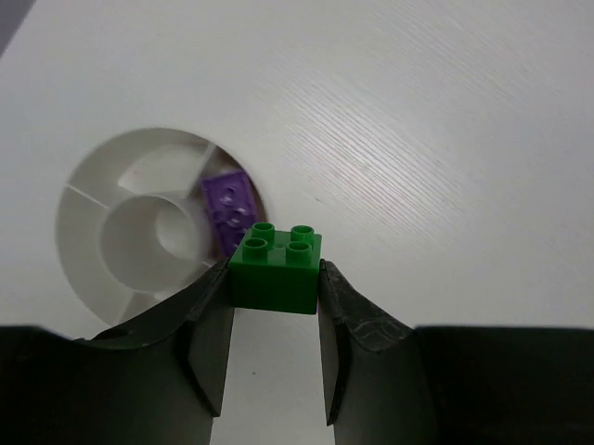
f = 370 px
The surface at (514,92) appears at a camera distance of 0.324 m.
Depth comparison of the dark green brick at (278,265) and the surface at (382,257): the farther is the surface at (382,257).
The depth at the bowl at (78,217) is 0.258 m.
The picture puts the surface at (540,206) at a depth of 0.335 m.
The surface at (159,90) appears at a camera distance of 0.326 m.
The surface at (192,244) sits 0.228 m from the camera.
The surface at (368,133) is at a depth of 0.328 m.
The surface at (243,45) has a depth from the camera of 0.321 m.
